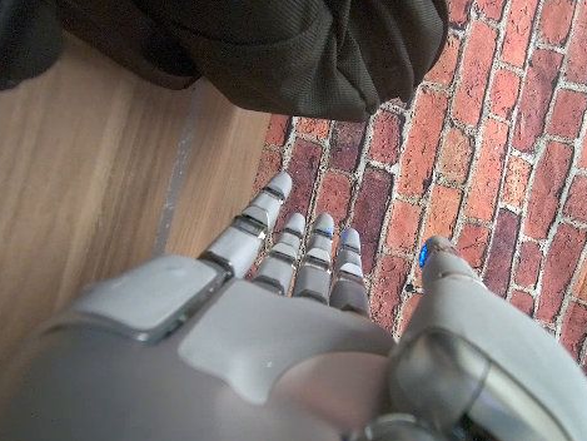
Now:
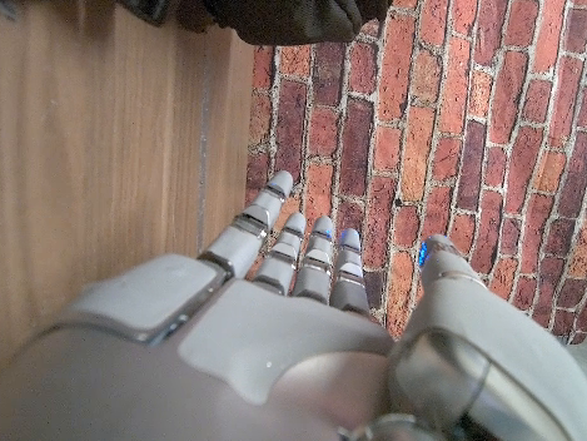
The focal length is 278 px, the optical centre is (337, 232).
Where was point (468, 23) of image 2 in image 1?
[508, 106]
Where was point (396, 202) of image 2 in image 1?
[407, 287]
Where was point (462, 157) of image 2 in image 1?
[490, 247]
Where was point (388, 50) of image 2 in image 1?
[416, 123]
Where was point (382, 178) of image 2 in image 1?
[394, 258]
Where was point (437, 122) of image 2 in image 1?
[463, 205]
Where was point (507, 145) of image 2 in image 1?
[544, 242]
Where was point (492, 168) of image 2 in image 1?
[524, 265]
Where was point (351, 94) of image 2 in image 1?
[370, 162]
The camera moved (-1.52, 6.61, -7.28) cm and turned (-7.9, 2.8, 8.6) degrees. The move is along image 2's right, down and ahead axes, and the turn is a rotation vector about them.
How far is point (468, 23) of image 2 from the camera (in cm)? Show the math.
Same point in image 1: (508, 106)
Lens distortion: small, but non-square pixels can throw off triangulation
Depth by eye ≈ 58.3 cm
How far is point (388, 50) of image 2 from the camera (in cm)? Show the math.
Same point in image 1: (416, 123)
Lens distortion: small, but non-square pixels can throw off triangulation
Depth by eye ≈ 56.5 cm
